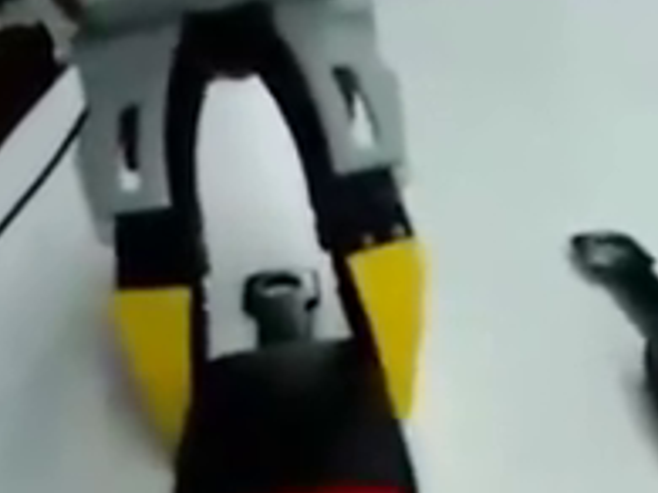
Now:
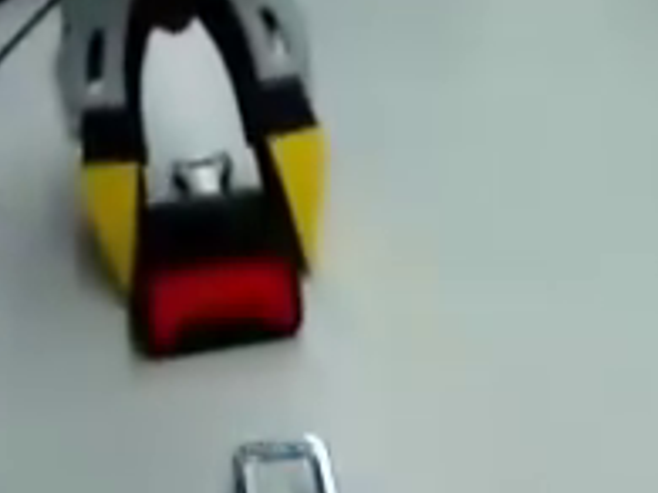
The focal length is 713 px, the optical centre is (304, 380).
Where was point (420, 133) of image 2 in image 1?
out of view
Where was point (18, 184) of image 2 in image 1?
hidden
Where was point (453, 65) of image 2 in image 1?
out of view
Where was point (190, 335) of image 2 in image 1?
out of view
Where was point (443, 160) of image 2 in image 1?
out of view
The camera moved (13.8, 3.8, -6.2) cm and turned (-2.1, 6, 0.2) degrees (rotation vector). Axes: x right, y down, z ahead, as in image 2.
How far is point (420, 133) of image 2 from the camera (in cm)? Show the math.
In image 1: out of view, so can't triangulate
Estimated depth ≈ 36.2 cm
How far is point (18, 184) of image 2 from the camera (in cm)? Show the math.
In image 1: hidden, so can't triangulate
Estimated depth ≈ 35.1 cm
